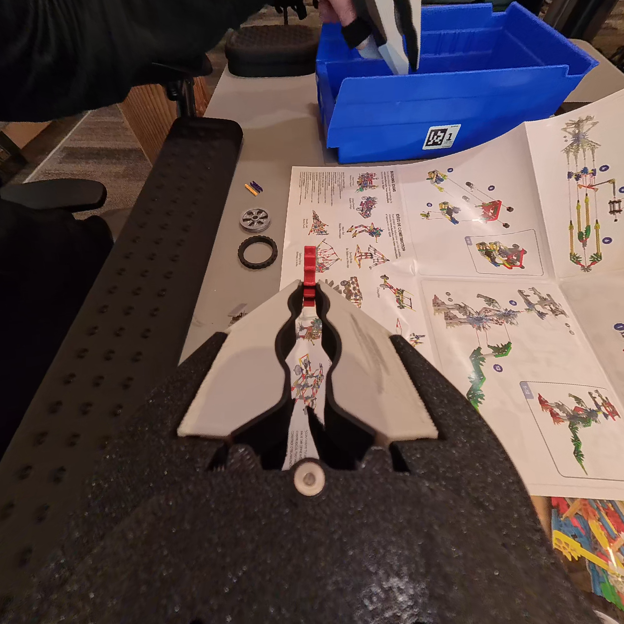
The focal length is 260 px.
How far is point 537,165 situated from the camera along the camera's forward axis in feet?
0.96

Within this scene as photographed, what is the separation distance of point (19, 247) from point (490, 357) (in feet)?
1.44

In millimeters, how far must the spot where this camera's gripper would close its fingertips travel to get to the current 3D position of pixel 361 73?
482

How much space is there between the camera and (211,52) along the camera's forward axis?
2335 mm

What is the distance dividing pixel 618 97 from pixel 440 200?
182 millimetres

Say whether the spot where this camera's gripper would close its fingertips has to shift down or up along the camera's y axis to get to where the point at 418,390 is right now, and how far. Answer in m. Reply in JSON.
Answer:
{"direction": "down", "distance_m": 0.037}

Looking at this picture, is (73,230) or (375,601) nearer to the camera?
(375,601)

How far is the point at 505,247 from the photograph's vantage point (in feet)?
0.97

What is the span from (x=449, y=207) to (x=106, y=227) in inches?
20.35

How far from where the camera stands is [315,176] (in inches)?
14.31

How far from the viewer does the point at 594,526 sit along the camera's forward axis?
0.17m

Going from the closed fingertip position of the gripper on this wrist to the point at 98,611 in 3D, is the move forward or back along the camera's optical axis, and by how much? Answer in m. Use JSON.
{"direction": "back", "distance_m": 0.116}

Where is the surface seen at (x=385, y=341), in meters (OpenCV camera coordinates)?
(0.026, 0.010, 0.093)

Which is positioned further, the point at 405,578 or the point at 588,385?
the point at 588,385

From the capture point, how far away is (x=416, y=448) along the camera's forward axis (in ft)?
0.20

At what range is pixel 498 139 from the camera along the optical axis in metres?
0.32

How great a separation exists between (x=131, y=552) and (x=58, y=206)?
25.45 inches

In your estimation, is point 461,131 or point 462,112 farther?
point 461,131

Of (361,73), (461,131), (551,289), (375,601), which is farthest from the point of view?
(361,73)

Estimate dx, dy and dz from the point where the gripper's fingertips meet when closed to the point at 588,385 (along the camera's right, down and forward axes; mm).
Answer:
(221, 74, 58)

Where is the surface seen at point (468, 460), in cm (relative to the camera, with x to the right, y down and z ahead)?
(3.5, 3.3, 5.8)

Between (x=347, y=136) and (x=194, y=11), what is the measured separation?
0.23 metres

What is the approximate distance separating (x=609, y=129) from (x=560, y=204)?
8.3 centimetres

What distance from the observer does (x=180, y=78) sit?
36.9cm

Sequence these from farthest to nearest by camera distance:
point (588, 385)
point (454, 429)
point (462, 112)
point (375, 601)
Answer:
point (462, 112), point (588, 385), point (454, 429), point (375, 601)

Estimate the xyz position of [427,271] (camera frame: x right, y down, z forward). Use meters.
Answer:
(0.124, -0.044, 0.280)

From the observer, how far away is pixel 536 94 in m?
0.31
